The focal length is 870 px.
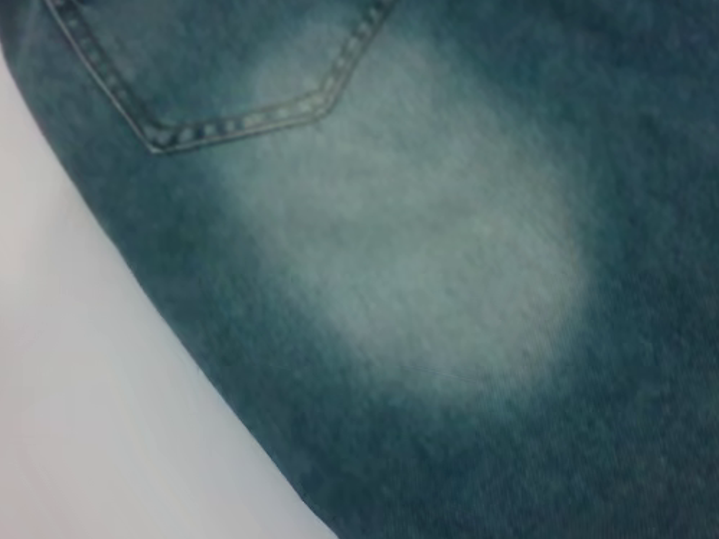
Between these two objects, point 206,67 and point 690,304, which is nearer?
point 690,304

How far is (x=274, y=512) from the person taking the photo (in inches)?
9.87

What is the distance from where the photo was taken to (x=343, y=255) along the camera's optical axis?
275 millimetres

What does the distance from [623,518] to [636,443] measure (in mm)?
19

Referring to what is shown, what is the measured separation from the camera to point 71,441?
11.16 inches

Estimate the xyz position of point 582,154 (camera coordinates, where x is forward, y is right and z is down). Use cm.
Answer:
(26.2, 6.8, -3.5)

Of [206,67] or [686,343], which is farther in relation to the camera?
[206,67]

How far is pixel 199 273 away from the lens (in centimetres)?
29.0

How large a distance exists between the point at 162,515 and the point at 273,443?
39 millimetres

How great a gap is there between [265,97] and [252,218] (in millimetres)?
48

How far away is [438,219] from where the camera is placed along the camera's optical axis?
0.885 feet

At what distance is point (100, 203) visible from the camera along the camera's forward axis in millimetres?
317

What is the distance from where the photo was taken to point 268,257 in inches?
11.17

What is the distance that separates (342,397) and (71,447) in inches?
3.62

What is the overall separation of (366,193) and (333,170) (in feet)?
0.052

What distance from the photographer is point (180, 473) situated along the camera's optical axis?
0.266 meters

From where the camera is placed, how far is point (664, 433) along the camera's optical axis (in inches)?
8.75

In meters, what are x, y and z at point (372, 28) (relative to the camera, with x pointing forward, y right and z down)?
(0.307, 0.005, -0.085)

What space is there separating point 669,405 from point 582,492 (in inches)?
1.25

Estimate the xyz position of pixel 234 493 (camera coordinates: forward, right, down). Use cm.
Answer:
(25.7, -3.6, 6.5)
